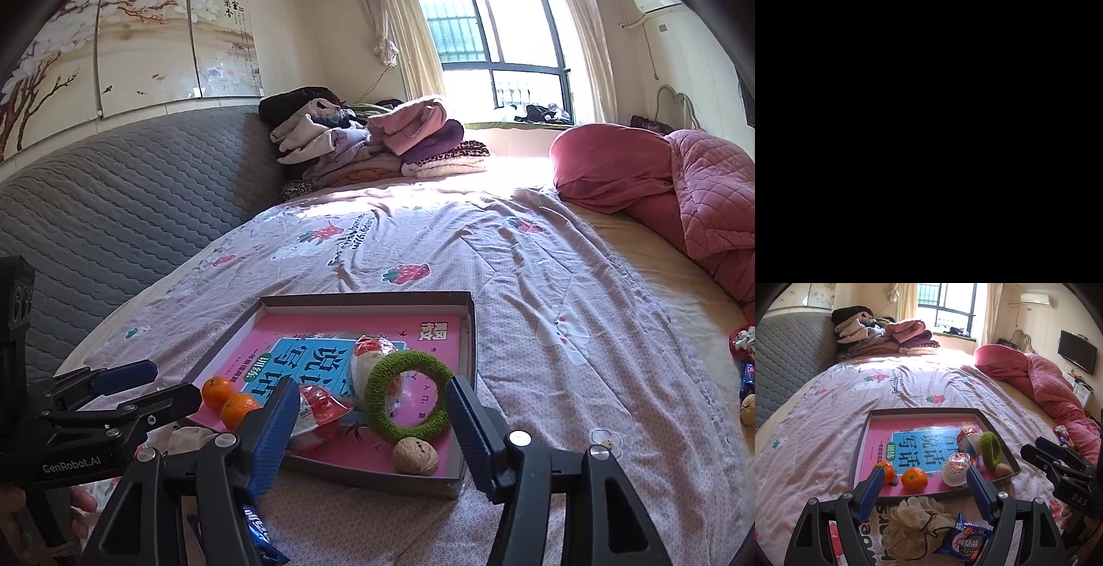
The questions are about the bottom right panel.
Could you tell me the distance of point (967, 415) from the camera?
1.228 feet

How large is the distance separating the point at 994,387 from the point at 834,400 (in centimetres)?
67.9

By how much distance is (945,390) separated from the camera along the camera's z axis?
507 mm

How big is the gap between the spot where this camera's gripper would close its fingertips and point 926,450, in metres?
0.143

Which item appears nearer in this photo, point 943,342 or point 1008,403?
point 1008,403

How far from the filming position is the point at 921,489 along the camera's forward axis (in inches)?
7.45

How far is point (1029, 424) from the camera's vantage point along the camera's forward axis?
1.220 ft

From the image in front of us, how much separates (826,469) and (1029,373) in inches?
40.25

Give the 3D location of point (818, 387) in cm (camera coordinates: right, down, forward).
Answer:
(-51.2, -21.1, 45.4)

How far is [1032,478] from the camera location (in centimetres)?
22.6

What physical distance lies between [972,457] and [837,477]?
10.05 inches

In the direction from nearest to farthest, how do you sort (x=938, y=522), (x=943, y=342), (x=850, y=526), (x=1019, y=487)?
1. (x=850, y=526)
2. (x=938, y=522)
3. (x=1019, y=487)
4. (x=943, y=342)

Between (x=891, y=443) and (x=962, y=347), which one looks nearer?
(x=891, y=443)

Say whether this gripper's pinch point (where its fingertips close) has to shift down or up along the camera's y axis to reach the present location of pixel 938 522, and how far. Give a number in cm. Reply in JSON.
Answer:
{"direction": "down", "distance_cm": 7.3}

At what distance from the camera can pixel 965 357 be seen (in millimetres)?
1097

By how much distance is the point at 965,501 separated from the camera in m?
0.195

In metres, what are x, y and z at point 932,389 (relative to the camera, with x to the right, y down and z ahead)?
(0.022, -0.164, 0.497)

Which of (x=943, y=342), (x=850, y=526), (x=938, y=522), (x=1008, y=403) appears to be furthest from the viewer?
(x=943, y=342)

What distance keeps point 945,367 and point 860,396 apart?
51.0 cm

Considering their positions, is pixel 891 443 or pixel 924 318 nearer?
pixel 891 443

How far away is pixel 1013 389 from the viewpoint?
65.6cm

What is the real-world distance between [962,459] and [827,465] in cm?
26.2

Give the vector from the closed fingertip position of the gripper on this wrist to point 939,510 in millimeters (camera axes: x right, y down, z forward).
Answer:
(17, 70, 28)

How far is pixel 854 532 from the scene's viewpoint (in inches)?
1.73

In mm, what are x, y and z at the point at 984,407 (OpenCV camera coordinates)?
(202, -88, 442)

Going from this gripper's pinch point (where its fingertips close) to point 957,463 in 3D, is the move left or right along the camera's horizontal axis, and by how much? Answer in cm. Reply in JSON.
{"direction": "right", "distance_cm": 4.5}

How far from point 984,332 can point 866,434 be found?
3047 mm
